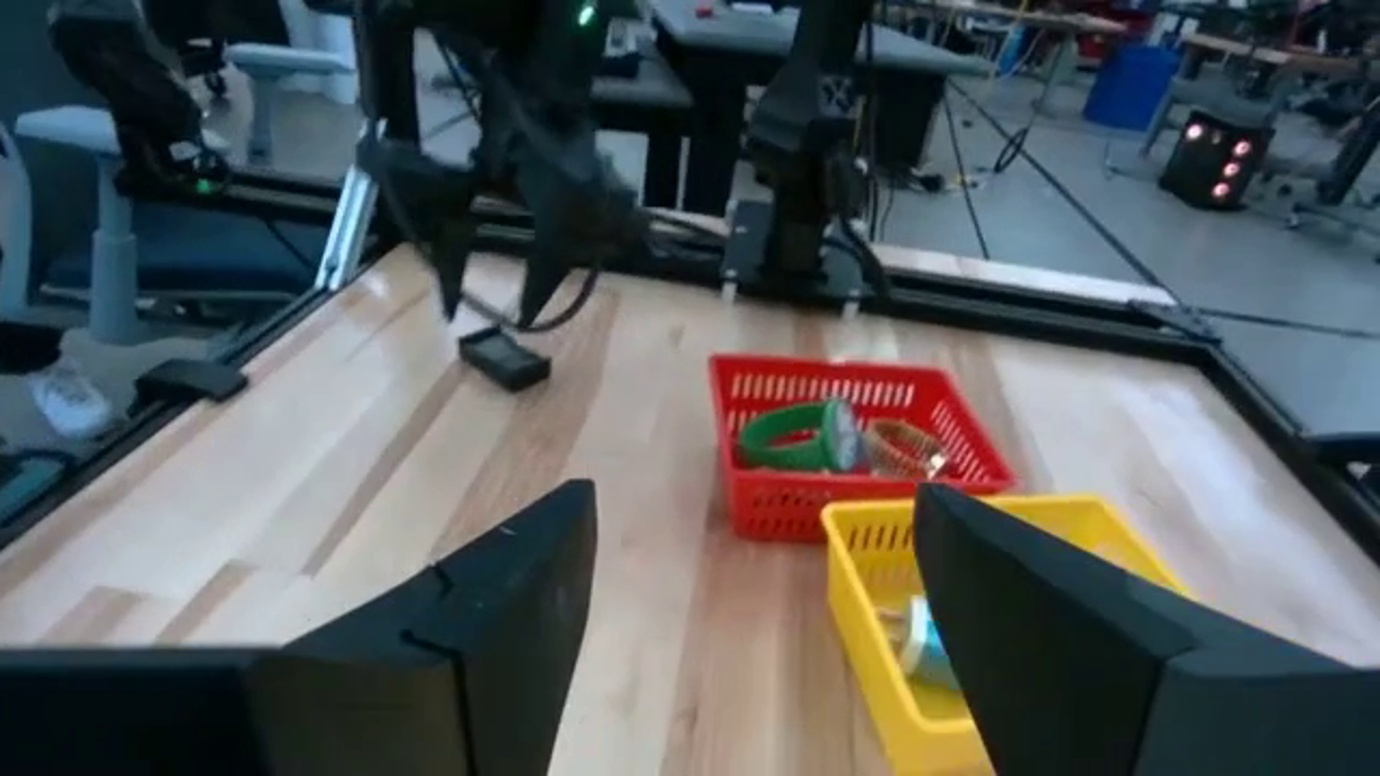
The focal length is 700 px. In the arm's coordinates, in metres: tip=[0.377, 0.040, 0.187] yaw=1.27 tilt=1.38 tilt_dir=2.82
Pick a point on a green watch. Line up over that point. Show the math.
Green watch: pixel (831, 449)
Where the gripper would land: below the image
Error right in the image ≈ 0.085 m
Error up in the image ≈ 0.230 m
Image right, in the arm's axes = (cos(yaw), sin(yaw)) = (cos(1.27), sin(1.27)) = (0.296, 0.955)
Image up, in the arm's axes = (-sin(yaw), cos(yaw)) = (-0.955, 0.296)
Move = error right × image right + error up × image up = 0.085 × (0.296, 0.955) + 0.230 × (-0.955, 0.296) = (-0.194, 0.149) m
Target = tip + move = (0.377, 0.040) + (-0.194, 0.149) = (0.183, 0.189) m
Distance to move = √((-0.194)² + 0.149²) = 0.245 m
Lined up before the move (within 0.02 m)? 0.245 ≥ 0.02, so no
